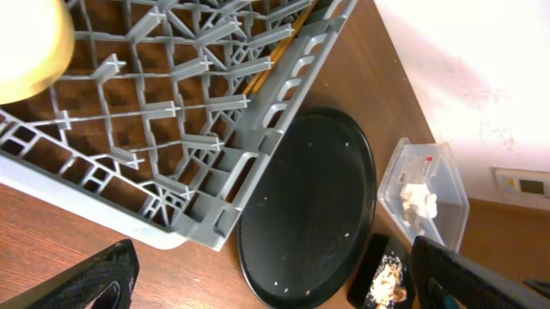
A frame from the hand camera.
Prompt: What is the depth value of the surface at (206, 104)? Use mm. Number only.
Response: 340

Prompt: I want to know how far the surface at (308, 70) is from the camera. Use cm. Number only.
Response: 34.7

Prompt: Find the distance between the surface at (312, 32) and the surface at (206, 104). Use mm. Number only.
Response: 180

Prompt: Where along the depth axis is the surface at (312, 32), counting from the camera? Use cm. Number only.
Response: 38.7

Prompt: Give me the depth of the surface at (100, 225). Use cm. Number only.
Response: 28.8

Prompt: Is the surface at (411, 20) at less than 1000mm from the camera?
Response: Yes.

